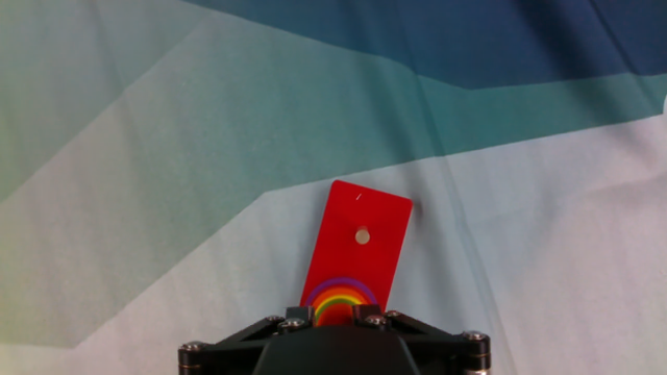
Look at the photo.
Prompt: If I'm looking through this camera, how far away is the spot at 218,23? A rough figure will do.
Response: 34 cm or so.

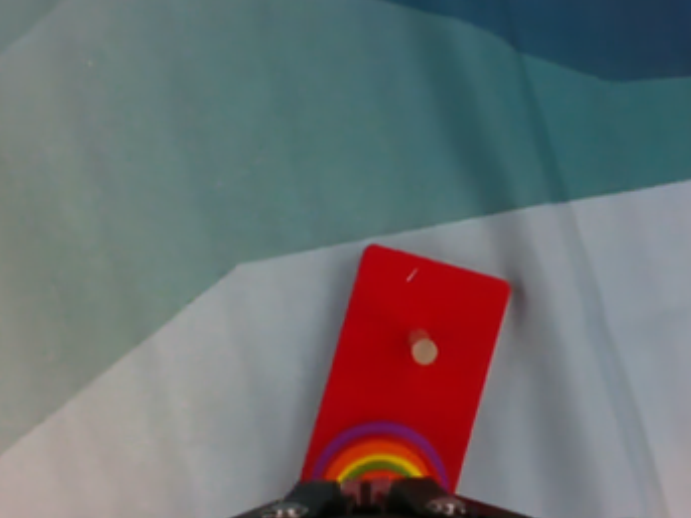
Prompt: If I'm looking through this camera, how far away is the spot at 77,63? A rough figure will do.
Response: 36 cm or so.

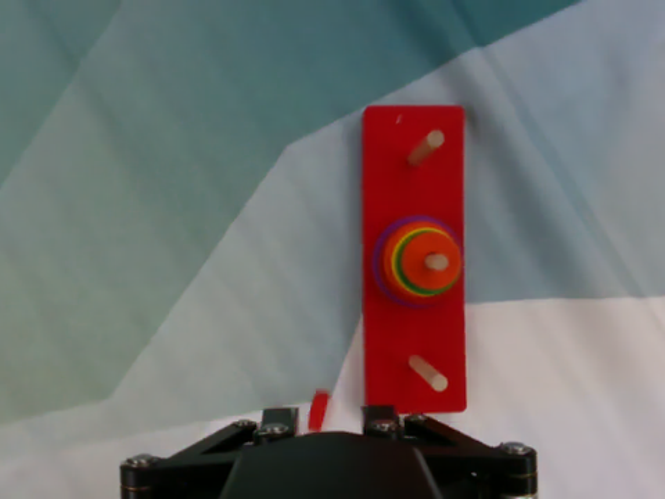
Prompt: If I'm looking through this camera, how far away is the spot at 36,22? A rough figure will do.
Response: 36 cm or so.

